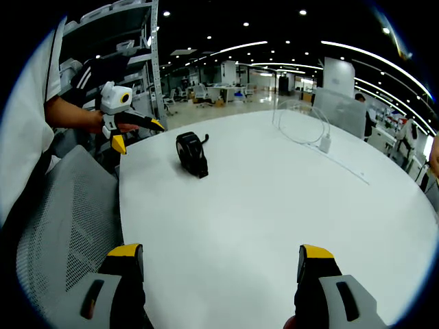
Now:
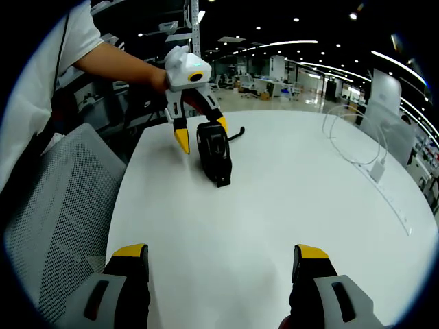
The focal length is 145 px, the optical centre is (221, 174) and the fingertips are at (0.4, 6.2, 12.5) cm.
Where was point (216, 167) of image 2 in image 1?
[196, 164]
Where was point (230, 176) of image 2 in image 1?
[207, 169]
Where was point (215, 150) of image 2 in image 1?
[194, 151]
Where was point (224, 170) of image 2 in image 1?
[202, 166]
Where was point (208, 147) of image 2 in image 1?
[188, 150]
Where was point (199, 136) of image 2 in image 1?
[180, 144]
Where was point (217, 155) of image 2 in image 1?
[195, 155]
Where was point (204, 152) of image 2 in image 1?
[185, 155]
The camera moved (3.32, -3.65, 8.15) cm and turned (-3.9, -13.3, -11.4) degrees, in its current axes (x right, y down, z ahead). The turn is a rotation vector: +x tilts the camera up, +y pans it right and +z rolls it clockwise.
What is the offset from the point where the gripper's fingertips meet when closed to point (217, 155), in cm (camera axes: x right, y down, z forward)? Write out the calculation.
Match in image 1: (195, 155)
Lens distortion: small
Without the rotation = (195, 155) rotated by (3.9, 13.3, 11.4) degrees = (234, 144)
Shift in x = 234 − 217 = 17 px
Pixels from centre = 234 − 221 = 13 px
Depth = (focal length × move right − pixels from centre × move ahead) ÷ shift = (145 × 3.32 − 13 × 8.15) ÷ 17 = (481.4 − 105.95) ÷ 17 = 375.45 ÷ 17 = 22.1 cm
Right of the camera = (x − centre x) × depth ÷ focal length = (217 − 221) × 22.1 ÷ 145 = -0.6 cm
Down from the camera = (y − centre y) × depth ÷ focal length = (155 − 174) × 22.1 ÷ 145 = -2.9 cm
Offset = (right, down, depth) − fingertips = (-0.6, -2.9, 22.1) − (0.4, 6.2, 12.5) = (-1.0, -9.1, 9.6) cm
Would closing now pinch that exact spot? no
